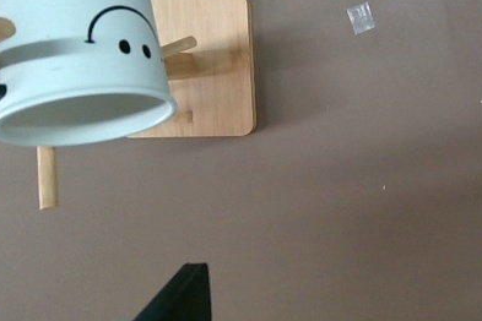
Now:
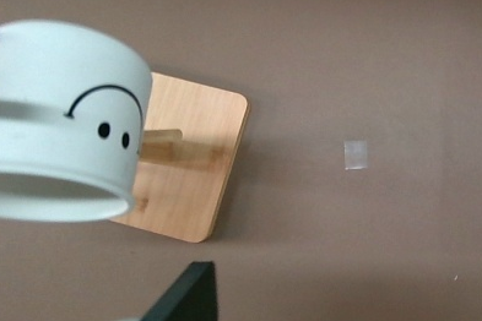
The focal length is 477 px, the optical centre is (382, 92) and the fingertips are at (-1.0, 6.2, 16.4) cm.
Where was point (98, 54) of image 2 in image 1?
out of view
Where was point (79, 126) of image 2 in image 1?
[102, 48]
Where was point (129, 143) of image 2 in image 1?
[151, 54]
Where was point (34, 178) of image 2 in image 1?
[86, 98]
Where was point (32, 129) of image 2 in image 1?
[65, 59]
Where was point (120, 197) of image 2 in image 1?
[164, 100]
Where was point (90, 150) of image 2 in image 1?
[120, 65]
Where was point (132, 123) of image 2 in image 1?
[145, 35]
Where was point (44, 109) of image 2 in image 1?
[67, 41]
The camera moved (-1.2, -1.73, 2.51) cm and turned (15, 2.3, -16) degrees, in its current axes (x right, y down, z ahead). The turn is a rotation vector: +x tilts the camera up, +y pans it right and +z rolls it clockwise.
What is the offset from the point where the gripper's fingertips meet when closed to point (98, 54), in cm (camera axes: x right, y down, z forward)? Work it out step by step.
Same point in image 1: out of view, so can't triangulate
Depth by eye ≈ 25.3 cm
Right of the camera = (x - centre x) * depth / focal length = (98 - 382) * 25.3 / 477 = -15.1 cm
Down from the camera = (y - centre y) * depth / focal length = (54 - 92) * 25.3 / 477 = -2.0 cm
Offset = (right, down, depth) - fingertips = (-15.1, -2.0, 25.3) - (-1.0, 6.2, 16.4) = (-14.1, -8.2, 8.9) cm
Between the fingers? no
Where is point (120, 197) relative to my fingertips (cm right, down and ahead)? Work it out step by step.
Same point in image 1: (164, 100)
Lens distortion: small
Without the rotation = (164, 100) rotated by (-15, -2.3, 16) degrees = (124, 161)
Parallax in y = 161 - 197 = -36 px
Pixels from centre = 161 - 92 = 69 px
Depth = (focal length * move down - pixels from centre * move ahead) / parallax = (477 * (-1.73) - 69 * 2.51) / (-36) = (-825.21 - 173.19) / (-36) = -998.4 / (-36) = 27.7 cm
Right of the camera ≈ -15.4 cm
Down from the camera ≈ 6.2 cm
Offset = (right, down, depth) - fingertips = (-15.4, 6.2, 27.7) - (-1.0, 6.2, 16.4) = (-14.4, 0.0, 11.3) cm
Between the fingers? no
